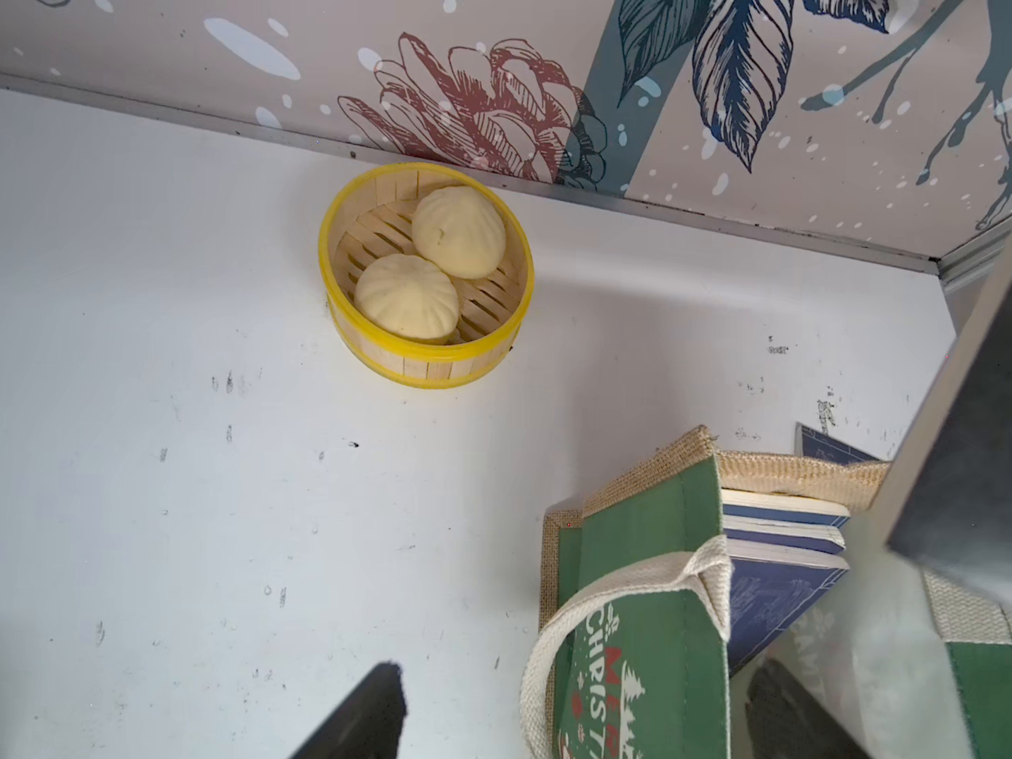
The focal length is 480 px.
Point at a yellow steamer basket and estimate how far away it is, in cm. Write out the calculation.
Position in the image: (339, 219)
Endpoints: (326, 296), (530, 253)
Apparent size = sqrt((530 - 326)^2 + (296 - 253)^2) = 208 px
Physical size ≈ 16.3 cm
Depth = focal length * physical size / apparent size = 480 * 16.3 / 208 = 37.6 cm
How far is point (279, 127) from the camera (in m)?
0.452
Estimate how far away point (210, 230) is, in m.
0.384
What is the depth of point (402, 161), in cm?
48.0
